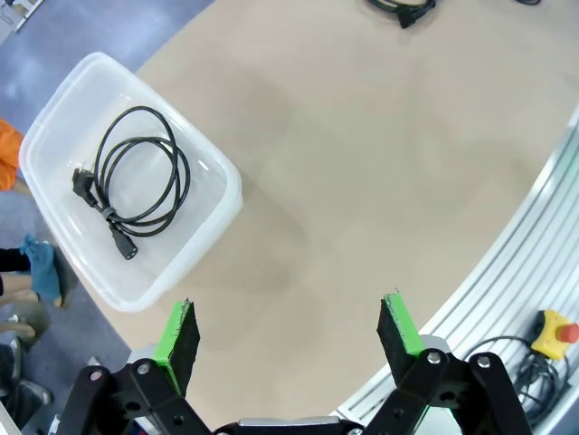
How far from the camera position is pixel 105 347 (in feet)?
4.49

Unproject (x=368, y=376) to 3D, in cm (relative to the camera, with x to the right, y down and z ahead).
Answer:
(10.7, 20.3, 39.5)

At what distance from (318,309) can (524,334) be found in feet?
1.48

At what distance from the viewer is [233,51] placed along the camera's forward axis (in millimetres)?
464

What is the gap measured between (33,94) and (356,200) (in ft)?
7.71

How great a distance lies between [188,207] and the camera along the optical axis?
0.44 meters

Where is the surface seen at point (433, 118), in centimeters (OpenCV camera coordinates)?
(20.7, -15.0, 42.0)

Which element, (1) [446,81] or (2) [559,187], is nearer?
(1) [446,81]

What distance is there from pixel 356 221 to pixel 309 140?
127 mm

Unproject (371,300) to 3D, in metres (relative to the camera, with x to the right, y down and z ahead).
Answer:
(0.107, 0.099, 0.406)

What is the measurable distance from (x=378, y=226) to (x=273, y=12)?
0.38 metres

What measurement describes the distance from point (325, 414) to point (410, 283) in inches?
8.40

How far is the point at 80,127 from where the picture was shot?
1.447ft

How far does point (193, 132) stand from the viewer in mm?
342

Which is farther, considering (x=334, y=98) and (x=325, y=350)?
(x=334, y=98)

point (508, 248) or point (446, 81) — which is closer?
point (446, 81)

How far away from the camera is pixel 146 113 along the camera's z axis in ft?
1.51

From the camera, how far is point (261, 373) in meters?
0.41

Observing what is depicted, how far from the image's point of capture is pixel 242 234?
17.02 inches

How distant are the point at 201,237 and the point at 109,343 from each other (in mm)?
1431

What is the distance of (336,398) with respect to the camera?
15.61 inches
